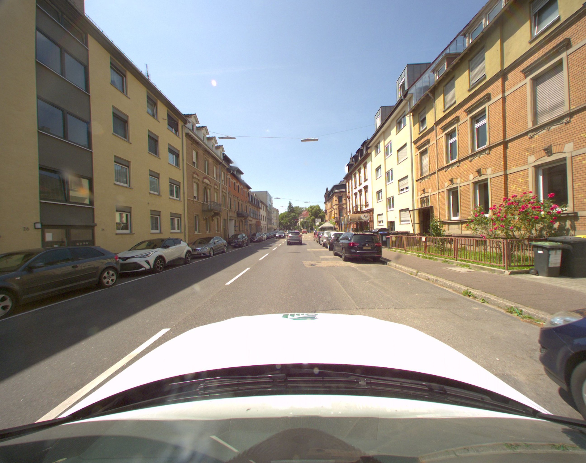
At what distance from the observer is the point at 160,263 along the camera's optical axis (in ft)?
31.9

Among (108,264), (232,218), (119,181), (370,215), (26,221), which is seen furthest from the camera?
(232,218)

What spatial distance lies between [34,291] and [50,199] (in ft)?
20.8

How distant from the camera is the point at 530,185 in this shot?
862 cm

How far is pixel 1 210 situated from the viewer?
24.7 feet

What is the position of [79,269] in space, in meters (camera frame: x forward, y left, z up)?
(6.06, 6.02, -1.08)

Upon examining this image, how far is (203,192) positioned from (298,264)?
18.1m

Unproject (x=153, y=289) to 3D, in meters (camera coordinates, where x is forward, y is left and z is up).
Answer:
(6.36, 4.17, -1.69)

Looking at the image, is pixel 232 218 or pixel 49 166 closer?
pixel 49 166

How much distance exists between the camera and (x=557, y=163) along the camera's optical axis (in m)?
7.83

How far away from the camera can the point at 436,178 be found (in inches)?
571

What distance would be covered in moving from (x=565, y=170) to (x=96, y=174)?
19.7 meters

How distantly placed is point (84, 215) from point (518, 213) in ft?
57.4

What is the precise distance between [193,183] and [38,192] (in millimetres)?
13771

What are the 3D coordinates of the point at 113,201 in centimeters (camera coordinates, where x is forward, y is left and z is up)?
(1214, 1019, 156)

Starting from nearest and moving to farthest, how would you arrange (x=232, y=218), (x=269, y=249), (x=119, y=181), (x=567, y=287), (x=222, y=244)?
(x=567, y=287), (x=119, y=181), (x=222, y=244), (x=269, y=249), (x=232, y=218)

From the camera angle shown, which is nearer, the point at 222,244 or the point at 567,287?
the point at 567,287

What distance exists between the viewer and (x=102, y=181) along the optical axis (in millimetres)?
11479

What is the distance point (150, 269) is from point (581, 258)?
46.2 ft

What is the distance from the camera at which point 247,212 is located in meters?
40.1

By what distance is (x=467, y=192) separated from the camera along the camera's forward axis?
38.4 feet

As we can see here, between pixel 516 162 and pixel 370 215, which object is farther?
pixel 370 215

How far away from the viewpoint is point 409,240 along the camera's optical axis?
12.2 metres
